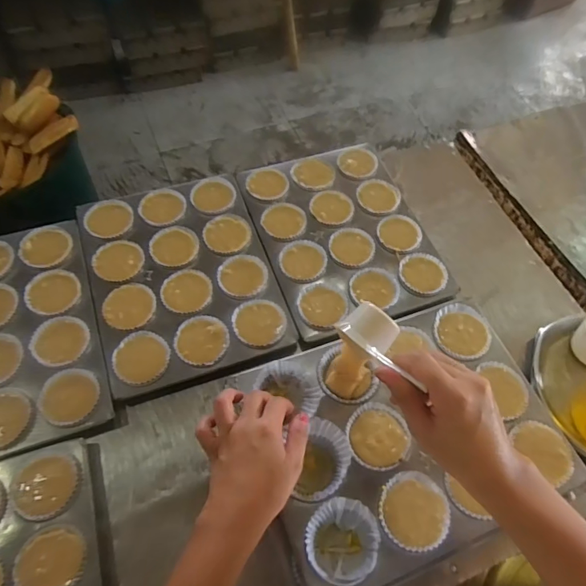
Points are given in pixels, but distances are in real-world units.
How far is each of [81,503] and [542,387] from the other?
57.5 centimetres

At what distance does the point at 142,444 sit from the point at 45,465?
0.102m

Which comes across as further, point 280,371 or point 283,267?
point 283,267

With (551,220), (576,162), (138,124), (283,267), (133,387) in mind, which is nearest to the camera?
(133,387)

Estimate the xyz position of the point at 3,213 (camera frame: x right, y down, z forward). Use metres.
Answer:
(-0.744, -0.200, 1.208)

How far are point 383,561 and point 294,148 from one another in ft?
6.291

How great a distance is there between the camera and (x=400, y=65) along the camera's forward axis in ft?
8.540

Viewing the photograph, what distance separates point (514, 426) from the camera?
474mm

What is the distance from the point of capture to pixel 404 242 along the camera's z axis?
26.86 inches

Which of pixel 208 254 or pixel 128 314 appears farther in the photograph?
pixel 208 254

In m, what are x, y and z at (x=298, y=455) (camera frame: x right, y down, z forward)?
(0.005, 0.152, 0.411)

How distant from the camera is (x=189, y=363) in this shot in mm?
569

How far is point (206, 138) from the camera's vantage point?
2.113 metres

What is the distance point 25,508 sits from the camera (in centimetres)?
47.6

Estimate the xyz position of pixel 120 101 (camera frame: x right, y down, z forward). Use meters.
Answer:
(-0.782, -0.863, 2.156)

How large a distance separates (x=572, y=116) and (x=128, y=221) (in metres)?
0.842

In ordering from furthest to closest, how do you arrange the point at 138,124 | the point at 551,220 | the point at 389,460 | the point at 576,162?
1. the point at 138,124
2. the point at 576,162
3. the point at 551,220
4. the point at 389,460

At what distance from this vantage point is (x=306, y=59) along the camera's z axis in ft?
7.941

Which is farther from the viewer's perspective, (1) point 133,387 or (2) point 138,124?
(2) point 138,124

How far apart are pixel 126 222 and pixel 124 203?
0.031 metres

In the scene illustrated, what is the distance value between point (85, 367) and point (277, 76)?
7.064ft

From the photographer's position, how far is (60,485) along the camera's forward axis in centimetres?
48.9

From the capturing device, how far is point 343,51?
2559 millimetres
